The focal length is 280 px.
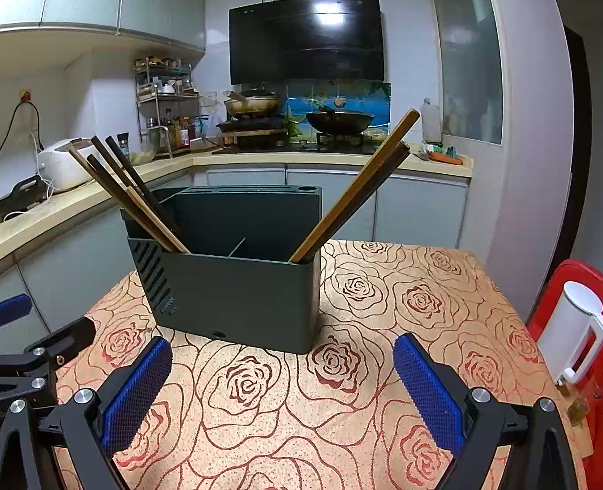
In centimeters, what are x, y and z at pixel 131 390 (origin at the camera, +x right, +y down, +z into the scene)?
(-5.4, 4.6, 6.7)

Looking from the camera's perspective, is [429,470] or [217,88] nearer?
[429,470]

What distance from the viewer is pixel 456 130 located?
43.69 inches

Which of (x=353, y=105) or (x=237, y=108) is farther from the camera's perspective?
(x=353, y=105)

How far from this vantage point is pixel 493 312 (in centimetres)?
32.9

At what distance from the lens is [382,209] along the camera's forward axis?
1075mm

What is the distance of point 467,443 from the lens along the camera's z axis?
0.047 m

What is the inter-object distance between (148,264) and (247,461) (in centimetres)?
22.7

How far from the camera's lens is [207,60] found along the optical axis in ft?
4.620

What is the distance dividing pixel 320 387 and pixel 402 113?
1537 millimetres

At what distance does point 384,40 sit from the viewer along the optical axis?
1192 millimetres

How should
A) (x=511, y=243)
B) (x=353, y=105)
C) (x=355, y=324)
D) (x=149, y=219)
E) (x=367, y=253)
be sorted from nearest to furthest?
(x=149, y=219)
(x=355, y=324)
(x=367, y=253)
(x=511, y=243)
(x=353, y=105)

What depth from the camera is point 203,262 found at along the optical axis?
25.4 centimetres

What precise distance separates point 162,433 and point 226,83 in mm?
1777

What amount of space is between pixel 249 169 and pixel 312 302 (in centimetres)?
96.5

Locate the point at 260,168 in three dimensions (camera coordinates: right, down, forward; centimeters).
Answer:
(-16.9, -32.1, 111.2)

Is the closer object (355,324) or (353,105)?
(355,324)

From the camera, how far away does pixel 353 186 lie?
181mm

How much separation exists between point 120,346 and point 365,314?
32.1 cm

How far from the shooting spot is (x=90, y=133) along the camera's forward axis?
938mm

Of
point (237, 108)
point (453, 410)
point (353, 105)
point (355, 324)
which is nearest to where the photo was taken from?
point (453, 410)

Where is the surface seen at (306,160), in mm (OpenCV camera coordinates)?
(21, -335, 1064)

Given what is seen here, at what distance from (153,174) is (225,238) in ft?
2.682
